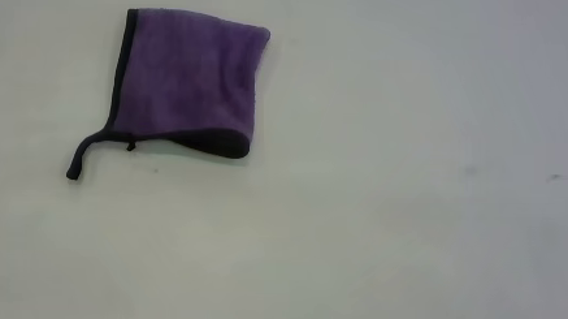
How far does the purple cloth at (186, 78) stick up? 21 mm
